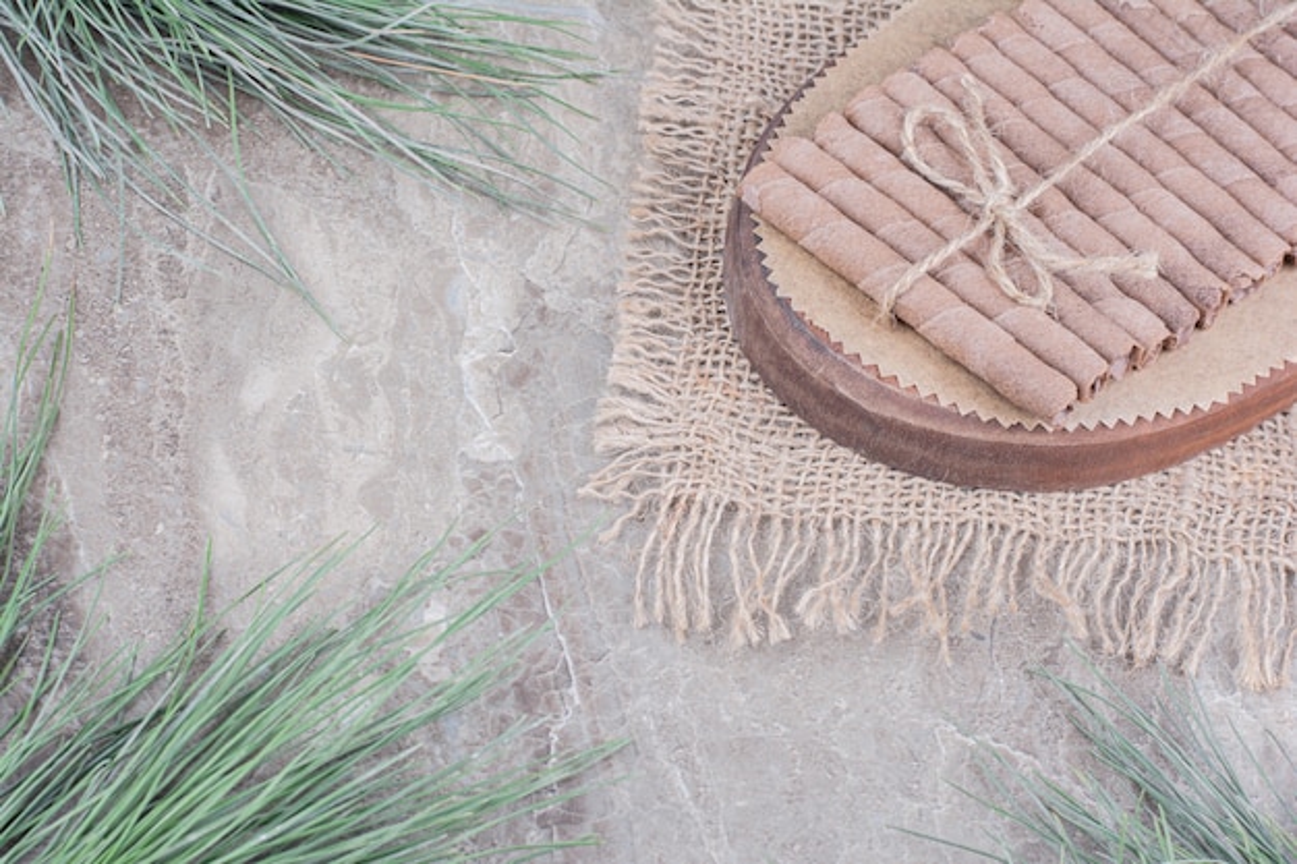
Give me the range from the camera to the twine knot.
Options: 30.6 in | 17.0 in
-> 30.6 in
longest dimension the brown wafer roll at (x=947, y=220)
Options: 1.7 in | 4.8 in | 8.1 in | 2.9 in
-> 4.8 in
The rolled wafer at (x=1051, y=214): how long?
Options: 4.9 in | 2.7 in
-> 4.9 in
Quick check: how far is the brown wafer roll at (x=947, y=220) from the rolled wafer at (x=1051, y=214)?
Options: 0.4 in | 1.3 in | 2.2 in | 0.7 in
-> 1.3 in
